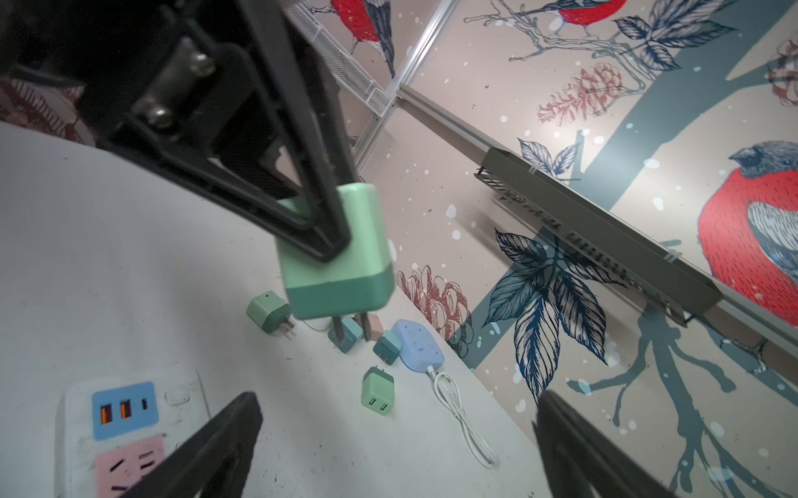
What is the depth value of the teal plug at (378, 381)?
(a) 121.9 centimetres
(b) 39.2 centimetres
(c) 69.2 centimetres
(d) 22.2 centimetres
=> b
left/right distance from the fingertips to the teal plug at (378, 381)
(a) 2.4 centimetres left
(b) 2.4 centimetres right
=> a
